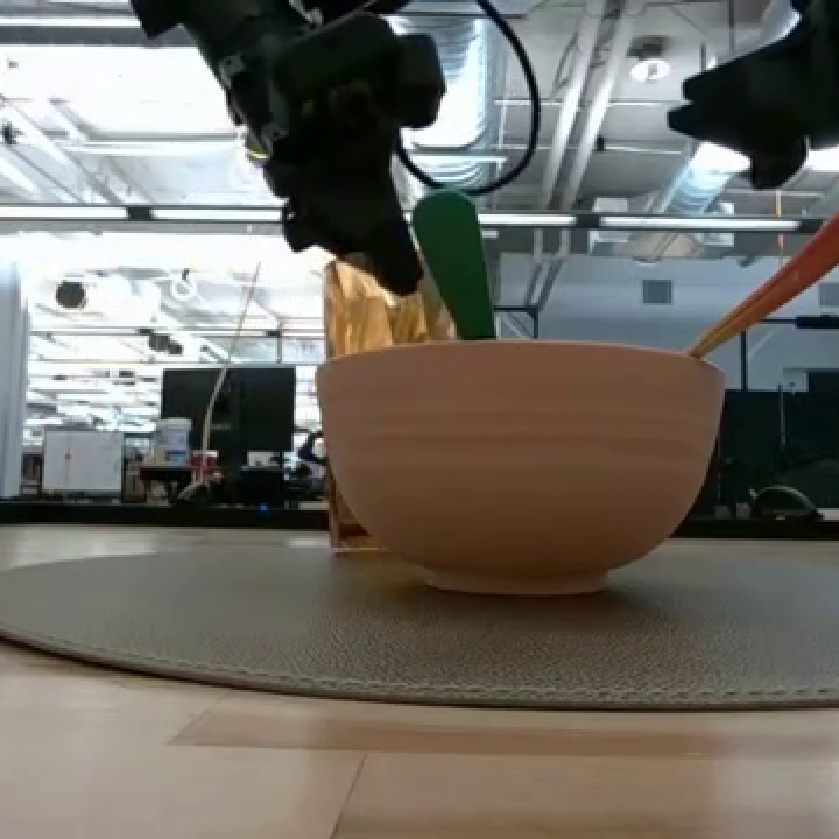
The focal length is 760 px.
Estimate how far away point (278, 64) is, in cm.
32.2
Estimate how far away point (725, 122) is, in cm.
47.1
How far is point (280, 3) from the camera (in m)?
0.402
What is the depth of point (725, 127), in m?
0.470
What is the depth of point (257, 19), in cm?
39.2
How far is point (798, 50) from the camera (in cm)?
41.7
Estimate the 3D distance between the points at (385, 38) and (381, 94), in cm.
8.3
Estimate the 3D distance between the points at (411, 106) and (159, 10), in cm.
14.4
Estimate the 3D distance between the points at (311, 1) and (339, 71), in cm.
13.2
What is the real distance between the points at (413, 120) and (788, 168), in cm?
25.1
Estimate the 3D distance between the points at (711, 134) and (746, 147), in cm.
2.4
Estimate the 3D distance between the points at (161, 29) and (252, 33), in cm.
7.5
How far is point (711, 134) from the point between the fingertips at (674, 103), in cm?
3.5
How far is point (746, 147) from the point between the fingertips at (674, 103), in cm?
5.8
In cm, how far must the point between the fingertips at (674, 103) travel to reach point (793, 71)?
6.5
